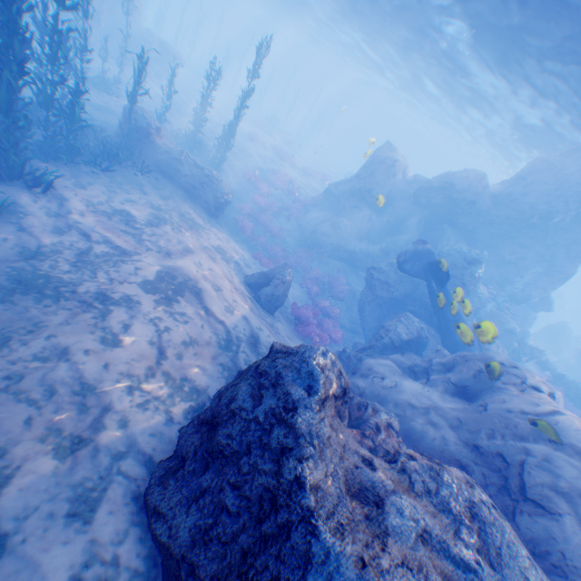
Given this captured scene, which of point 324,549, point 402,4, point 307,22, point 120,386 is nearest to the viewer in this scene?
point 324,549

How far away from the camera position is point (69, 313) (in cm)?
614

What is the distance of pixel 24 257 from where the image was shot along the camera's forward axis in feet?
23.5

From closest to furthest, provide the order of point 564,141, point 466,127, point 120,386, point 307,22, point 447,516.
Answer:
point 447,516
point 120,386
point 564,141
point 466,127
point 307,22

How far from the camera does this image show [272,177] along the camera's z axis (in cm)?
2505

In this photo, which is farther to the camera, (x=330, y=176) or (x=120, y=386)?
(x=330, y=176)

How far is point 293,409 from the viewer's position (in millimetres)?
3914

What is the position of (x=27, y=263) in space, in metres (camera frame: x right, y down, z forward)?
(-6.38, -0.65, 7.05)

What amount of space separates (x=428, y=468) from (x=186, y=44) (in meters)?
89.4

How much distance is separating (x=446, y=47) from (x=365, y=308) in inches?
667

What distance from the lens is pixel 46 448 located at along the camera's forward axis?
4.05 metres

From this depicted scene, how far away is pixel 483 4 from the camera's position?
12062 mm

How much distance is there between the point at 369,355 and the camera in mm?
11492

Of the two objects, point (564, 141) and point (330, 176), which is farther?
point (330, 176)

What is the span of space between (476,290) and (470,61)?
1387 cm

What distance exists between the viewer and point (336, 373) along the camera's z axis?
4.72 meters

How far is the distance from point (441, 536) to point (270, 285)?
9.72 metres

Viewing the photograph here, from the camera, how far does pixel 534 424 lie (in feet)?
21.6

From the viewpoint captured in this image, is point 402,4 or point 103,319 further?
point 402,4

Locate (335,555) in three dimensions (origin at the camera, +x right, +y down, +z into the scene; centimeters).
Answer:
(45, 267, 293)

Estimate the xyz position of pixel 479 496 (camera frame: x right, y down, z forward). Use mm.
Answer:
(2856, 3102, 4383)

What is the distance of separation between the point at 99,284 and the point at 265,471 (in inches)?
241

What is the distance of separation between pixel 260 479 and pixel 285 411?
2.69 feet
